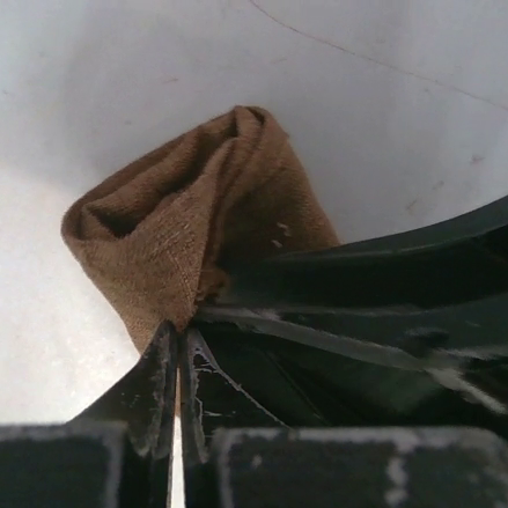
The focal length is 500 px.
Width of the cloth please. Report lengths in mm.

49 mm

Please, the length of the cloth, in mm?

72 mm

